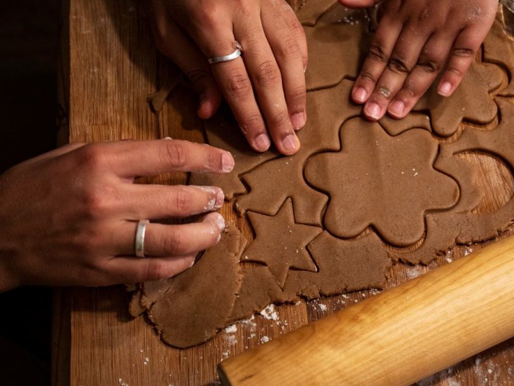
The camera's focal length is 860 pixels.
- So how far away from us is the star-shaped dough cutout at (281, 242) in this picture in metres?
= 0.493
- Report the depth value at the flower-shaped dough cutout at (381, 182). Answer in metres.
= 0.509
- At what distance from the camera does the point at (301, 121) appear in metres?
= 0.518
- camera to the point at (28, 131) distance pls
Answer in metres.
= 0.582
- Camera-to-point at (230, 85) range in metres?
= 0.502
- Report the depth value at the point at (319, 125). Answer in metres.
= 0.523
